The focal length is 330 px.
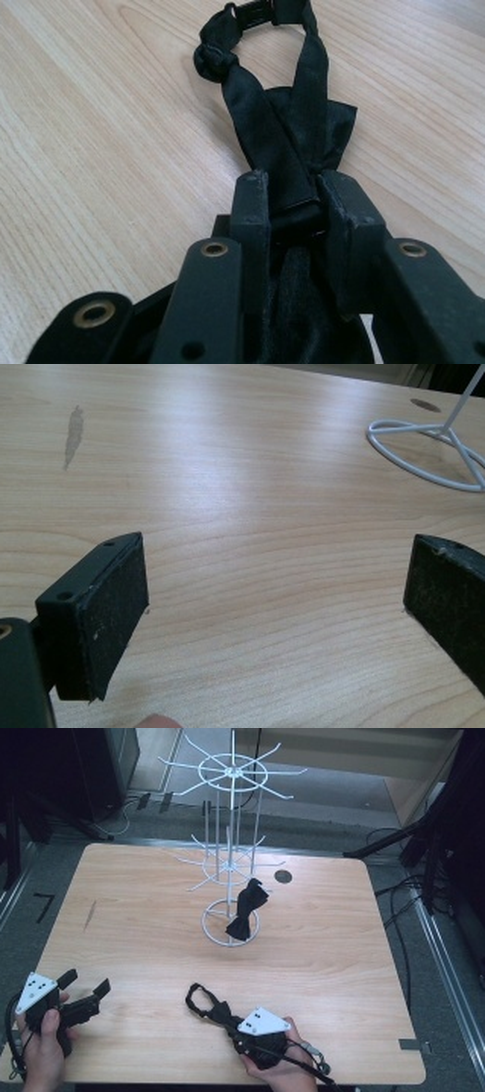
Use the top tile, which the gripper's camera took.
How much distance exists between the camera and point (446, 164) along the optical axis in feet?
0.393

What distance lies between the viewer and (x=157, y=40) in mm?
167

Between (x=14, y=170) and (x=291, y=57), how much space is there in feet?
0.410

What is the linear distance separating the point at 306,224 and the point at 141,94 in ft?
0.320

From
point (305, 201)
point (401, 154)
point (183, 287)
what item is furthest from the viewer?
point (401, 154)

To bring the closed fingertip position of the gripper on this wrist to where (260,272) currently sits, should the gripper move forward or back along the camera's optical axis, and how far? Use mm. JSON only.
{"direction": "back", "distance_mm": 34}

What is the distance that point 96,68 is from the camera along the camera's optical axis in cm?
15.8

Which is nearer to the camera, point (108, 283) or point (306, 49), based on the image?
point (108, 283)

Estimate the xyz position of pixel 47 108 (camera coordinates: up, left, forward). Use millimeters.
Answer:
(31, 83, 146)

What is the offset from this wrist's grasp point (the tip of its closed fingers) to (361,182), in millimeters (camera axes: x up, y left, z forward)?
(8, -26, 7)

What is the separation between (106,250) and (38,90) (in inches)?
3.49

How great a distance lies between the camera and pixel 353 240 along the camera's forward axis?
7.4 cm

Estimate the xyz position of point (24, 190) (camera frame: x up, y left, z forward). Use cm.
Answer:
(-0.3, 7.9, 12.5)

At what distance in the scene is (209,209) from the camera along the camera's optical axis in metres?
0.116

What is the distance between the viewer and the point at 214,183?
0.399 feet

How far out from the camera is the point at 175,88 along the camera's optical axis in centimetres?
14.8

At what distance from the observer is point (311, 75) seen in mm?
124

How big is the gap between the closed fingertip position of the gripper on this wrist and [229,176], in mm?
25

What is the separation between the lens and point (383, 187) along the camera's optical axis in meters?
0.117

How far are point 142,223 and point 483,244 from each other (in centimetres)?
11.4

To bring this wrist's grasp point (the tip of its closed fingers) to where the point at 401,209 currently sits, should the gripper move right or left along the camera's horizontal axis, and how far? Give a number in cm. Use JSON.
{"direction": "right", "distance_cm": 3.8}

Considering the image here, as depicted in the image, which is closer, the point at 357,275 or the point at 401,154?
the point at 357,275

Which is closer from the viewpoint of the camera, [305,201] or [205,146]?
[305,201]

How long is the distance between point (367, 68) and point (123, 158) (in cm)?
11.4

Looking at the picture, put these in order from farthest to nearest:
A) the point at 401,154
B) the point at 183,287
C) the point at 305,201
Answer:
the point at 401,154 → the point at 305,201 → the point at 183,287

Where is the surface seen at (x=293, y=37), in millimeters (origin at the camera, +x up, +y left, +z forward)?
(73, -26, 163)

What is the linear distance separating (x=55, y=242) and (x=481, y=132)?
0.165m
